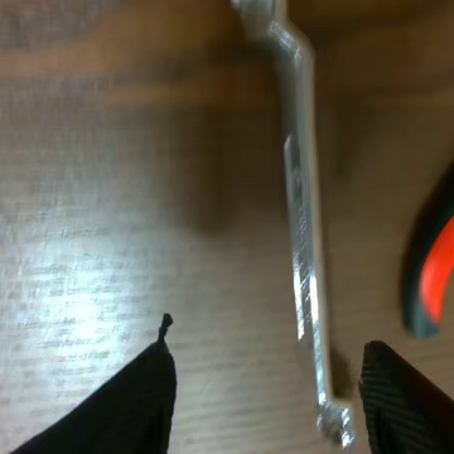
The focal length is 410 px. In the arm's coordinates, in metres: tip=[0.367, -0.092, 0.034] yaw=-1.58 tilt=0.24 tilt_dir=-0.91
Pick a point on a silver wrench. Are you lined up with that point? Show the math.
Silver wrench: pixel (271, 29)
Where the gripper would land: (240, 291)
Offset right in the picture ≈ 0.008 m
Offset up in the picture ≈ 0.081 m
Picture right, in the arm's axes = (cos(yaw), sin(yaw)) = (cos(-1.58), sin(-1.58)) = (-0.009, -1.000)
Picture up, in the arm's axes = (-sin(yaw), cos(yaw)) = (1.000, -0.009)
Move = offset right * picture right + offset up * picture up = 0.008 * (-0.009, -1.000) + 0.081 * (1.000, -0.009) = (0.081, -0.009) m
New position = tip + move = (0.367, -0.092) + (0.081, -0.009) = (0.448, -0.101) m
Distance to move = sqrt(0.081^2 + (-0.009)^2) = 0.081 m
Lined up (within 0.02 m)? 0.081 >= 0.02, so no
